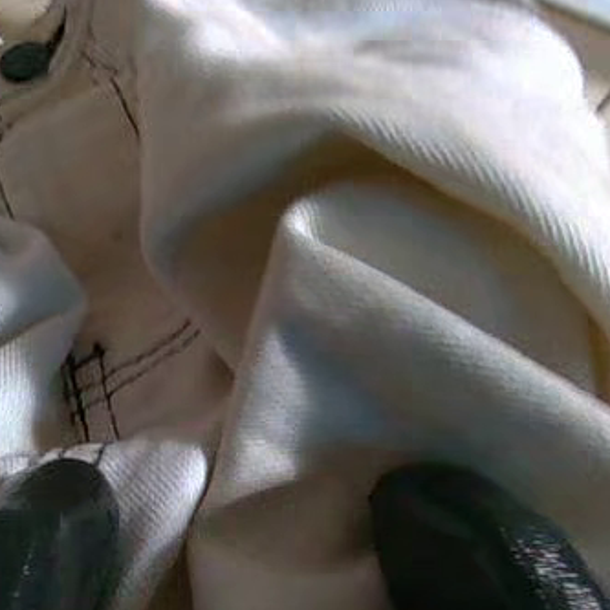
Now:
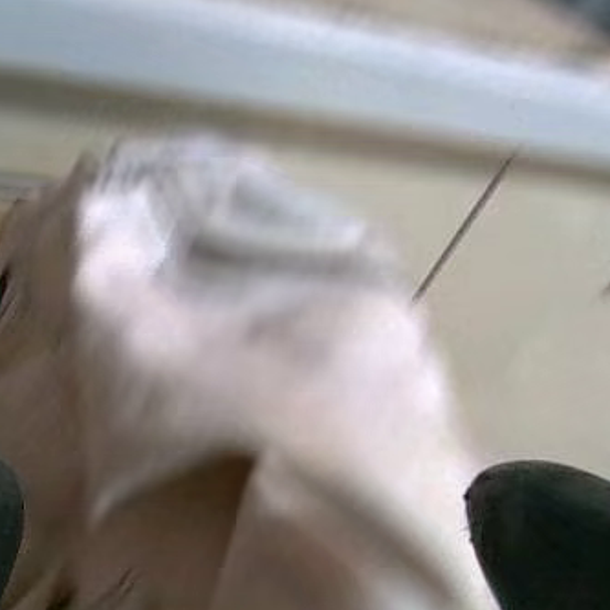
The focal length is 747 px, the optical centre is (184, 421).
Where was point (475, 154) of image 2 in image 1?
[602, 46]
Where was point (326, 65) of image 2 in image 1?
out of view
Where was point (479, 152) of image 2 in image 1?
[606, 44]
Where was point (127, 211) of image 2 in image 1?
out of view
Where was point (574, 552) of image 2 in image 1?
on the gripper
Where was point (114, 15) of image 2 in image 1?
out of view
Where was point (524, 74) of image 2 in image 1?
out of view
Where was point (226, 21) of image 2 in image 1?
out of view
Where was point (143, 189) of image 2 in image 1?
out of view
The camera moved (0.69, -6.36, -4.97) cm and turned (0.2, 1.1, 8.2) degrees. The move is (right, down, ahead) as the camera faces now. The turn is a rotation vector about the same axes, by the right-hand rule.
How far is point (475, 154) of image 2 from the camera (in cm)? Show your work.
Same point in image 1: (602, 46)
Lens distortion: small
Corrected for the turn = (602, 46) rotated by (-0.2, -1.1, -8.2) degrees = (526, -1)
Parallax in y = -1 - 154 = -155 px
Pixels from centre = -1 - 421 = -422 px
Depth = (focal length * move down - pixels from centre * move ahead) / parallax = (747 * (-6.36) - (-422) * (-4.97)) / (-155) = (-4750.92 - 2097.34) / (-155) = -6848.26 / (-155) = 44.2 cm
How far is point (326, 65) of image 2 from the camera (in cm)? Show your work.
Same point in image 1: out of view, so can't triangulate
Estimated depth ≈ 34.3 cm
